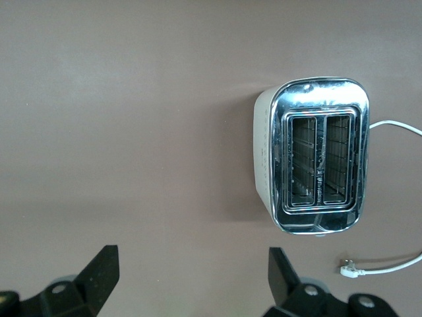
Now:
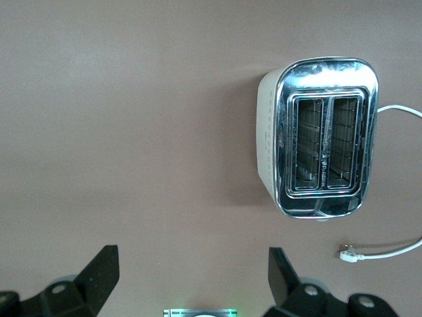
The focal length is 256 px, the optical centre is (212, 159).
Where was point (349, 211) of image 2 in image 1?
[347, 226]
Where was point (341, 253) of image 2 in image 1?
[342, 268]
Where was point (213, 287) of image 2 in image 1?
[213, 305]
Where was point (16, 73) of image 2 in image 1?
[20, 94]
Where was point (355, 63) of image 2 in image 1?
[345, 83]
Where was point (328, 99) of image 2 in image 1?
[321, 117]
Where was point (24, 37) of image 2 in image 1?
[28, 60]
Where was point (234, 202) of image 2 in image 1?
[233, 218]
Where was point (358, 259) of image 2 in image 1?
[359, 274]
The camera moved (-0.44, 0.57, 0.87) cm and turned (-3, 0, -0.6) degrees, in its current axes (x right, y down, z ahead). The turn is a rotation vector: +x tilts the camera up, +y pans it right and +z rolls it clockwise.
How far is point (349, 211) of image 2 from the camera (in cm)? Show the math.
Same point in image 1: (347, 226)
Lens distortion: small
With the camera's turn undone = (347, 226) rotated by (3, 0, 0.6) degrees = (345, 213)
Shift in x = 345 − 349 = -4 px, too small to triangulate
Depth by eye ≈ 41.5 cm
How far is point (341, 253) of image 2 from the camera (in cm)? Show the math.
Same point in image 1: (342, 268)
Lens distortion: small
With the camera's turn undone = (342, 268) rotated by (3, 0, 0.6) degrees = (338, 254)
Shift in x = 338 − 341 = -3 px, too small to triangulate
Depth by eye ≈ 62.2 cm
